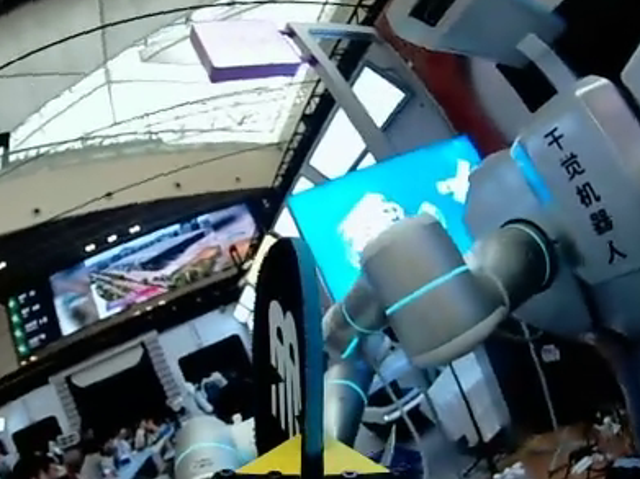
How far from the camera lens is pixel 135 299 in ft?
17.819

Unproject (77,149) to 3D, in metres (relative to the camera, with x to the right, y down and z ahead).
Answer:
(-3.789, -1.634, 4.422)

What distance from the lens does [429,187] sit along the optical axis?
1.589m

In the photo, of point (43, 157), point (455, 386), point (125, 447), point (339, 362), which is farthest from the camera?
point (43, 157)

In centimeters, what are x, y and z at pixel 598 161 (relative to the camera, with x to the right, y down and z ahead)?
(32.2, -11.2, 30.4)

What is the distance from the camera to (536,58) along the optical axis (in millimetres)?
521

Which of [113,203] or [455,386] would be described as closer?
[455,386]

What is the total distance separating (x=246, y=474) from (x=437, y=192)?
1.647 metres

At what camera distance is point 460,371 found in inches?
77.32

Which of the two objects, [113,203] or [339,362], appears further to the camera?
[113,203]

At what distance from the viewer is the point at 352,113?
2.120 metres

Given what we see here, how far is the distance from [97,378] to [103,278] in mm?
1807

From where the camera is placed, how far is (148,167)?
5.177 m

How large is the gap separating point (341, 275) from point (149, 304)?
521.2 centimetres

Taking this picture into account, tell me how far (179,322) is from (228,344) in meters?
0.998

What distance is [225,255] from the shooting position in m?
6.083

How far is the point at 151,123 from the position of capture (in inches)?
183.57

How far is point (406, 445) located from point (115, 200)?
5.384 metres

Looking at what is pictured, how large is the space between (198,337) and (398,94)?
5.119m

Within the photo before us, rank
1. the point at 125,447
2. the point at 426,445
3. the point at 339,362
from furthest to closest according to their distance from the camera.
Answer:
the point at 125,447, the point at 426,445, the point at 339,362

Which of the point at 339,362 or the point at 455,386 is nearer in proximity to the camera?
the point at 339,362

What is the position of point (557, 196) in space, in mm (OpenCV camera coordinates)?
(306, -70, 375)

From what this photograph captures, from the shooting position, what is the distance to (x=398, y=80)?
266.6 cm
